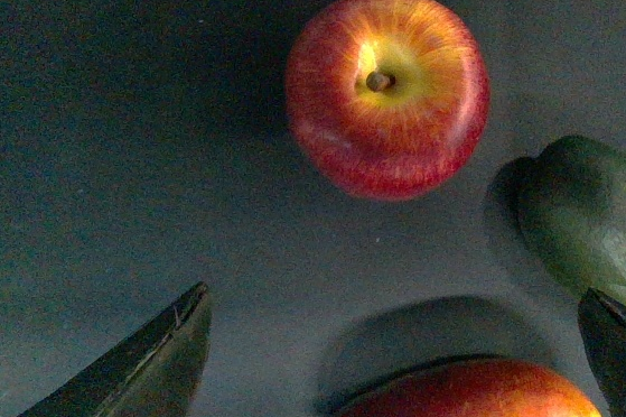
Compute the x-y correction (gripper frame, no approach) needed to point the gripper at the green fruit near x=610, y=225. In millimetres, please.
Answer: right 91 / down 26
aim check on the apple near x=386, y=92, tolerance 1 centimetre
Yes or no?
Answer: No
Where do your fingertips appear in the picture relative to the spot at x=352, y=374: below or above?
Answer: Above
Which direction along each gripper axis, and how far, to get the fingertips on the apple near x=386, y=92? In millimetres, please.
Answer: right 2 / up 25 / forward 78
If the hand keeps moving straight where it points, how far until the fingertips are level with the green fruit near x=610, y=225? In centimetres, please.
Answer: 7
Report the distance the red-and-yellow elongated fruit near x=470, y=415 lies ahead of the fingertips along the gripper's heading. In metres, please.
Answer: 0.03
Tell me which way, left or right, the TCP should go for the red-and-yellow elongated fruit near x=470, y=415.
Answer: right
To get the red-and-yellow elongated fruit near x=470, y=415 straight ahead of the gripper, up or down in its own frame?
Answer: down
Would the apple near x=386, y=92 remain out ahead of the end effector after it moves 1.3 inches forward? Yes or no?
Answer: Yes
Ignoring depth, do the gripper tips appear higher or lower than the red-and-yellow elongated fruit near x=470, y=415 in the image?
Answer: Higher
